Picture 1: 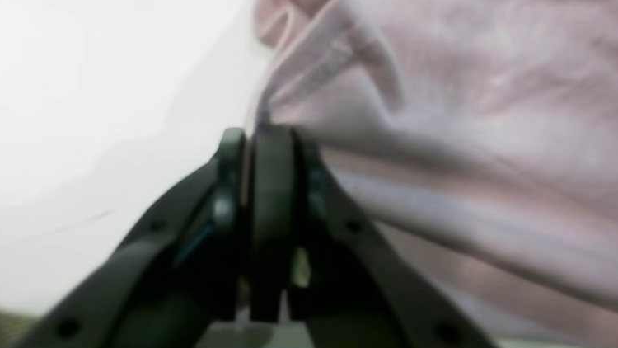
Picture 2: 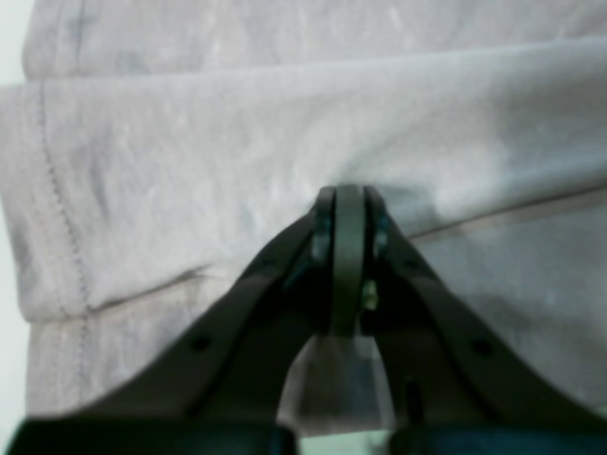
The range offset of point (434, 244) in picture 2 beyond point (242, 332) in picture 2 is 6.8 cm.
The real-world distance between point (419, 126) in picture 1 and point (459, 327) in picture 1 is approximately 9.8 cm.
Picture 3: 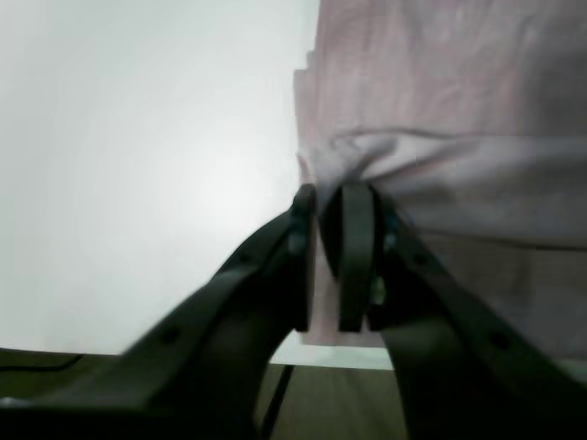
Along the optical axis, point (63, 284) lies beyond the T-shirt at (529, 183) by 8.2 cm.
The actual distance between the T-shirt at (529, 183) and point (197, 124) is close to 15.3 cm.
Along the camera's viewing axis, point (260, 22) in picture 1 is 15.6 cm out.
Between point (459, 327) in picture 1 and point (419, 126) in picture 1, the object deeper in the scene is point (419, 126) in picture 1.
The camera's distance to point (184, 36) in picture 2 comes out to 15.2 cm.
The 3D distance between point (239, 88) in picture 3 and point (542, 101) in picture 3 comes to 13.6 cm.
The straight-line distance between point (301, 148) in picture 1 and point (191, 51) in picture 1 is 7.5 cm.
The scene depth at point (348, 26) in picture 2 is 14.6 cm.
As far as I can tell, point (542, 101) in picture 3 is 13.3 cm from the camera.
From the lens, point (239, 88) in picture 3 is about 16.7 cm away.
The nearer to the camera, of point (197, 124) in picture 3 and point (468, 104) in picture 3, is point (468, 104) in picture 3.
